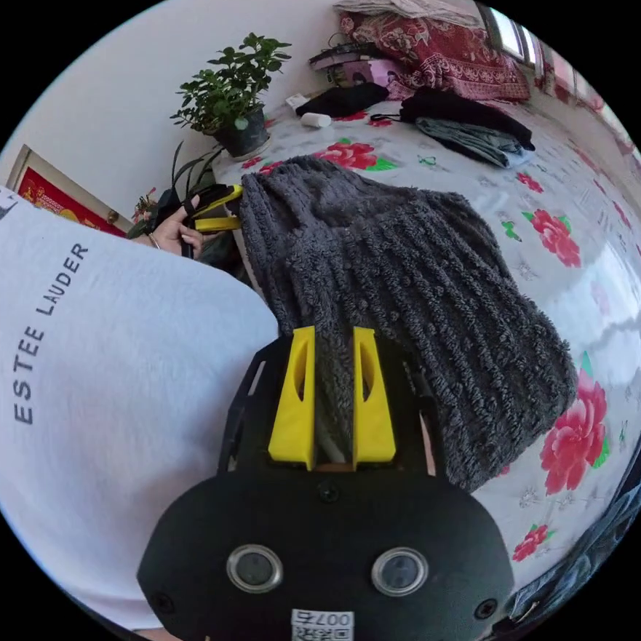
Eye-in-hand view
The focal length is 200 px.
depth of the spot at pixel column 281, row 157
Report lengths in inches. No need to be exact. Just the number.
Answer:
20
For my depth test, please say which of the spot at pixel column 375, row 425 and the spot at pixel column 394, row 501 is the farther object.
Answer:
spot at pixel column 375, row 425
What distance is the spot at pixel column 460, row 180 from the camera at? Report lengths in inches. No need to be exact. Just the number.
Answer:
12
